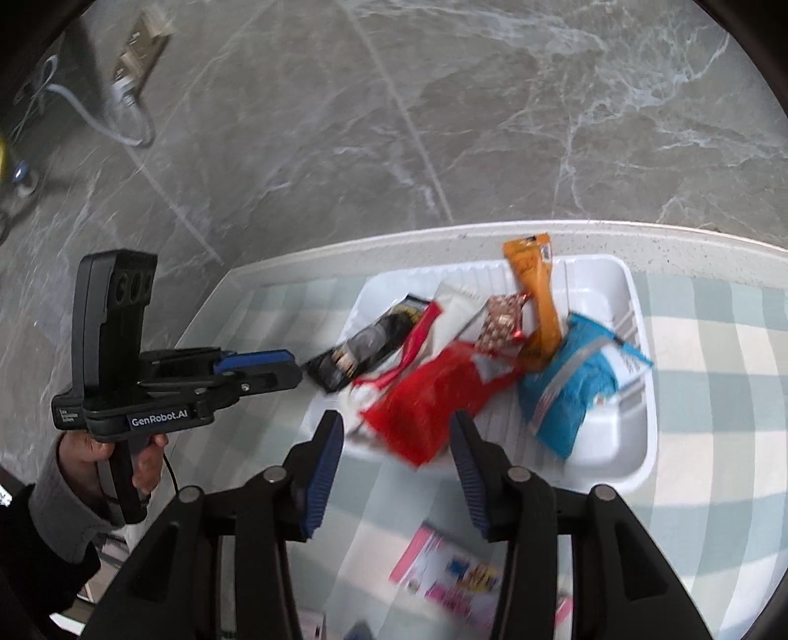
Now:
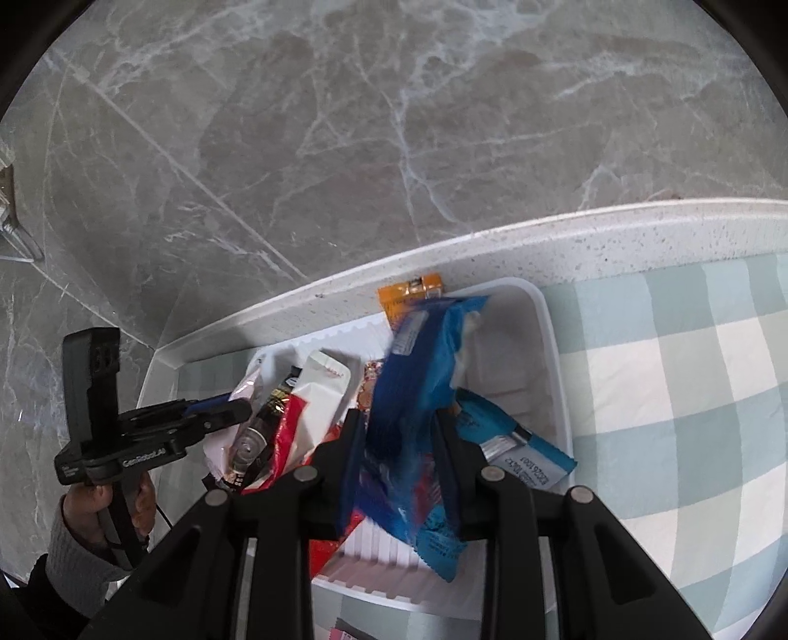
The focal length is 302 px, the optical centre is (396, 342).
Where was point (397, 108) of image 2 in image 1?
[573, 124]
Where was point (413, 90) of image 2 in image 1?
[586, 118]
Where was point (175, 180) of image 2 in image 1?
[383, 104]
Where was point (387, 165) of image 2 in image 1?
[554, 156]
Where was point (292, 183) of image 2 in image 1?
[484, 144]
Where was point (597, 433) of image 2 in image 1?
[658, 369]
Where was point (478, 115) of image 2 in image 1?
[615, 146]
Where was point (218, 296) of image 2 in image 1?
[353, 218]
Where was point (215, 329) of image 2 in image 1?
[328, 251]
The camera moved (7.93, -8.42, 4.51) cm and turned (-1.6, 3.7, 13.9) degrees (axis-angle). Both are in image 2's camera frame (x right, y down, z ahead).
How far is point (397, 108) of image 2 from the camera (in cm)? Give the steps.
In image 1: (573, 124)
Lens distortion: too large to triangulate
Estimated depth ≈ 11.1 cm
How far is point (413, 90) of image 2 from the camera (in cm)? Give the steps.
In image 1: (586, 118)
Lens distortion: too large to triangulate
Estimated depth ≈ 10.1 cm
